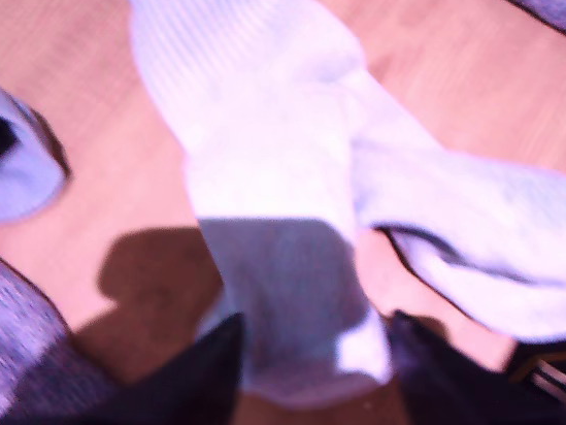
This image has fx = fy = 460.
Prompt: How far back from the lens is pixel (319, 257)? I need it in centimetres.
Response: 14.7 centimetres.

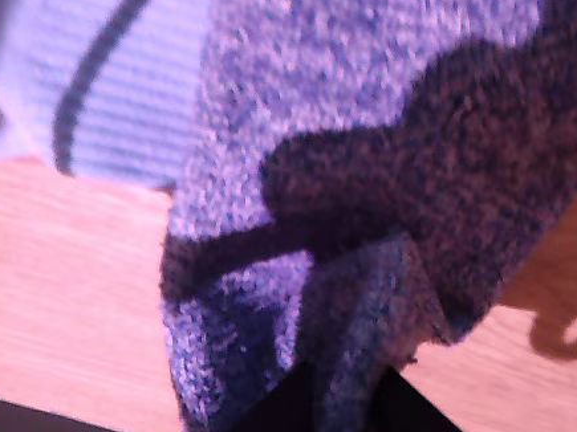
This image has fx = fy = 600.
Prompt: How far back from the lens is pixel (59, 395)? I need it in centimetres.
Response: 19.7 centimetres.

